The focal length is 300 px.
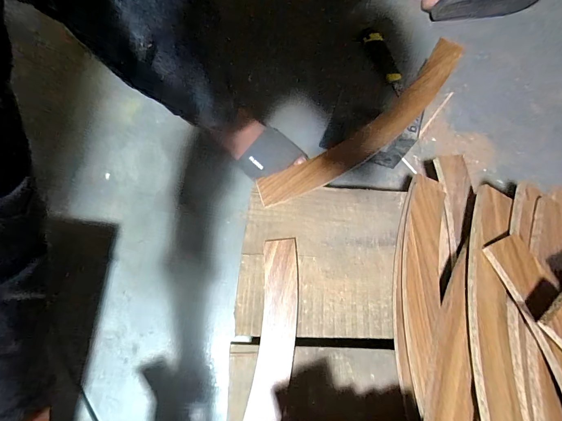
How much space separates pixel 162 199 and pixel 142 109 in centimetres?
19.0

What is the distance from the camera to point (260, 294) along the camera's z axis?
1.419ft

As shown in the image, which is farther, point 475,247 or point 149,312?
point 149,312

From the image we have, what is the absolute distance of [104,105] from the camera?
1.999ft

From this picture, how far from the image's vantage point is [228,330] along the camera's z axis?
1.717 feet

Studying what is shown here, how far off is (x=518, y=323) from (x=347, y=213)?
0.806ft

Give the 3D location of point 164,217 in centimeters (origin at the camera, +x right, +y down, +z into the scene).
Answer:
(-22.3, 1.4, 58.2)

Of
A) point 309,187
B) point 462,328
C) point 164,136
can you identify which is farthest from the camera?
point 164,136

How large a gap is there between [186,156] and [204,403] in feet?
1.452

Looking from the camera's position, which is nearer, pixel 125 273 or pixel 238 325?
pixel 238 325

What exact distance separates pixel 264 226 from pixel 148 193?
0.273 meters

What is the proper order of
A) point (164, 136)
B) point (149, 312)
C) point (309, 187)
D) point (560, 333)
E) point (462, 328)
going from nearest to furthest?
point (560, 333), point (462, 328), point (309, 187), point (149, 312), point (164, 136)

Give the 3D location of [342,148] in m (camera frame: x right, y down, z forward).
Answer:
(0.096, -0.098, 0.477)

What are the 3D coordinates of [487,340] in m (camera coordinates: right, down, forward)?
(0.237, 0.151, 0.350)

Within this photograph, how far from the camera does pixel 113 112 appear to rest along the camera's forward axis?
0.609 m

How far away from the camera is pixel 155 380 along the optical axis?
49.6cm

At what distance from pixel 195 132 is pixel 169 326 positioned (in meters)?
0.367

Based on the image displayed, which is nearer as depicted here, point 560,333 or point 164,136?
point 560,333

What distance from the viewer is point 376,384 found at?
0.410 meters

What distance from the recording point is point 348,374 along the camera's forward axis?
0.413 meters

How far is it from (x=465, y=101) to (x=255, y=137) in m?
0.468

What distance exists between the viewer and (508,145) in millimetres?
634

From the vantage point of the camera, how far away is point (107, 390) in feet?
1.605
